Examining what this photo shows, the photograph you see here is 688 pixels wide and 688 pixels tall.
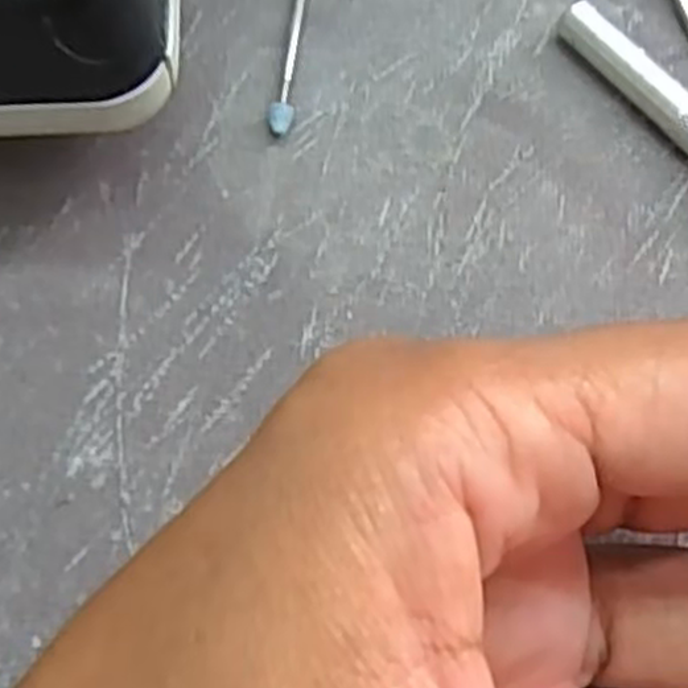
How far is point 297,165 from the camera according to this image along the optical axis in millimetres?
168

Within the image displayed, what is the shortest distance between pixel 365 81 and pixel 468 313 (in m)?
0.05

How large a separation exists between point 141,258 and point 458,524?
0.295 ft

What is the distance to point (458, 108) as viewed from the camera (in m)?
0.17

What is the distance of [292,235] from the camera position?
165 mm

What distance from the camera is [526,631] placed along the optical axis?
0.12 meters

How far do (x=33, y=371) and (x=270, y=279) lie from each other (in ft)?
0.13

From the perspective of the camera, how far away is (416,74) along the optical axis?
17.3cm

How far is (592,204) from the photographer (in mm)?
166

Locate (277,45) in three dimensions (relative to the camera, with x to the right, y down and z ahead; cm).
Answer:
(-1.2, -5.3, 17.3)

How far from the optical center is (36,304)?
0.16m

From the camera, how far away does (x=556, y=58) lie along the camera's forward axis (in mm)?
173

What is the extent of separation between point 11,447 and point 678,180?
118mm

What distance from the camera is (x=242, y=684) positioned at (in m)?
0.09

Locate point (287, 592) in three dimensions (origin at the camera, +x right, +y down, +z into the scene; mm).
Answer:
(-5, 22, 88)

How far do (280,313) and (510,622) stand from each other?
6.5 cm

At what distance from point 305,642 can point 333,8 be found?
125 mm

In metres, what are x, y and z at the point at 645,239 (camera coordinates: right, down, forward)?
(0.051, -0.018, 0.164)
